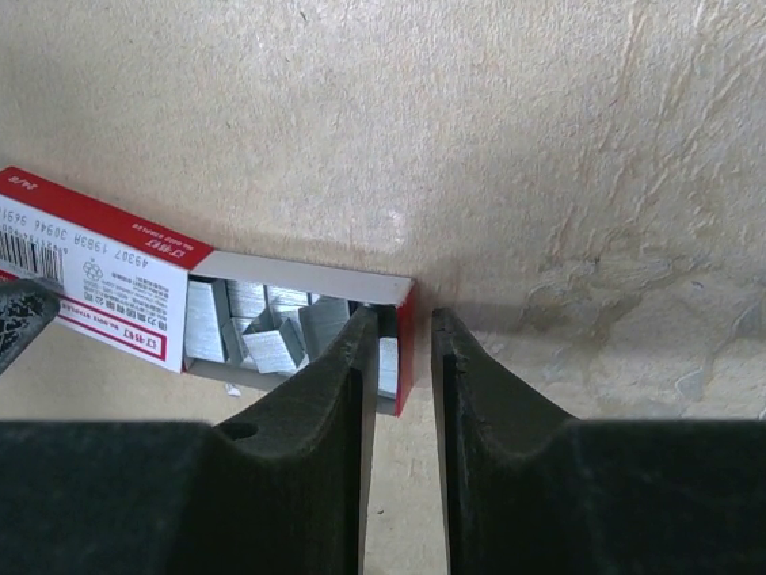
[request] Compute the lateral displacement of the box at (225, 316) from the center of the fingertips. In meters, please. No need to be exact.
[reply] 0.05 m to the left.
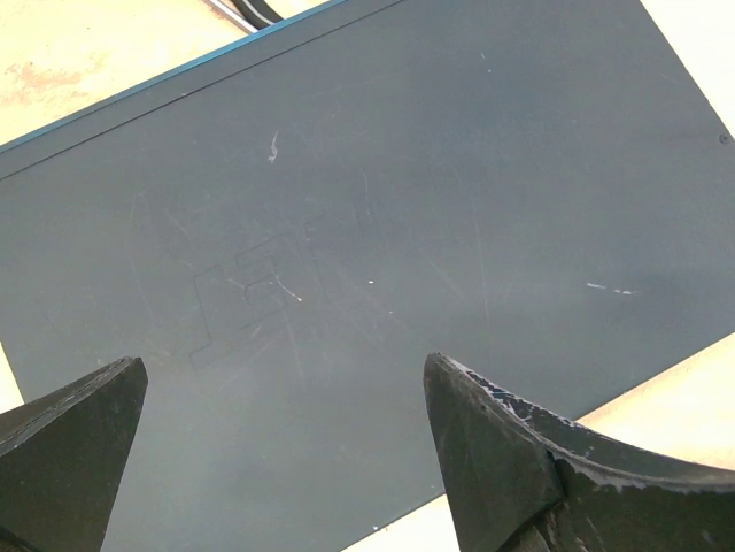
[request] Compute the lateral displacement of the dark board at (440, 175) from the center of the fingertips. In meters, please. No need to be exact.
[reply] 0.08 m to the right.
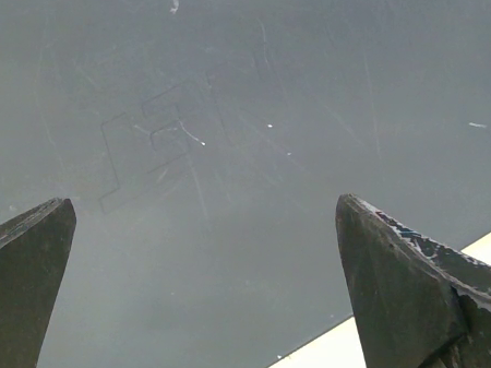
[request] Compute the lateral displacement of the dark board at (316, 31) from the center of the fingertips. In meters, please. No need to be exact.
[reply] 0.06 m to the right.
